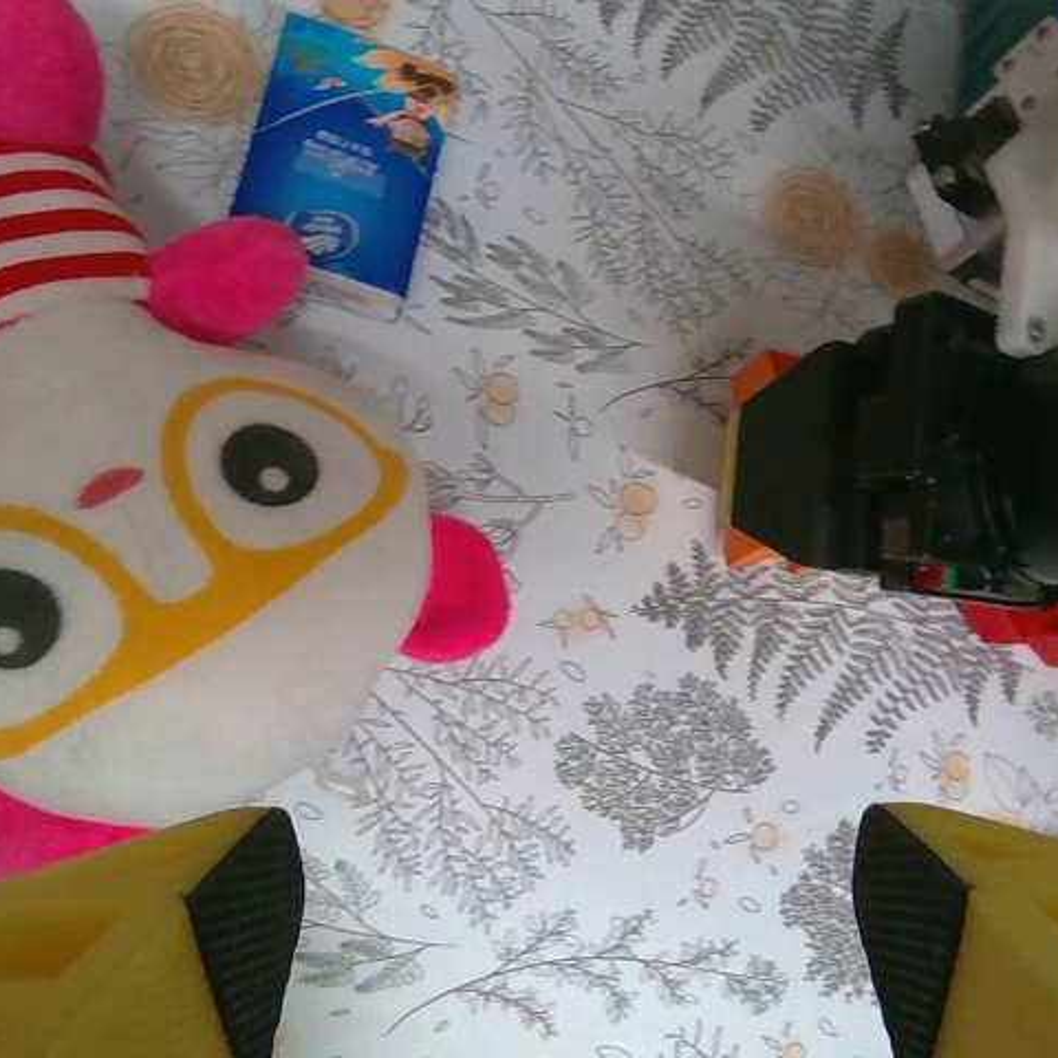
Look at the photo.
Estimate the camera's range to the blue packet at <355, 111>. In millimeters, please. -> I'd say 246 mm.
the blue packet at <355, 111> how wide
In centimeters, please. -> Maybe 5.1 cm.
